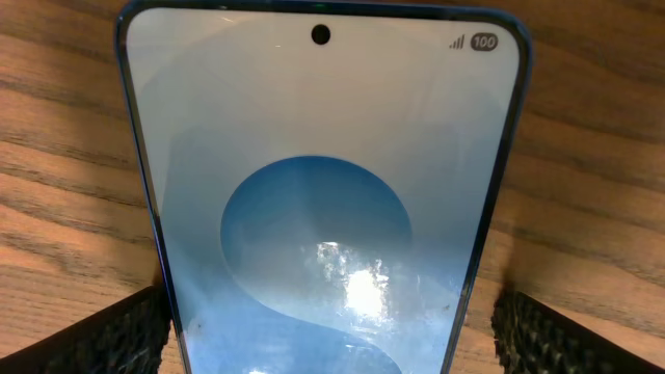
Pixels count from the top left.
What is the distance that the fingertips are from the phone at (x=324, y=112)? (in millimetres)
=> approx. 56 millimetres
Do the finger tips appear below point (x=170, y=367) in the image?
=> no
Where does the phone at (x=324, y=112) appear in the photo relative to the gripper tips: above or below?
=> above
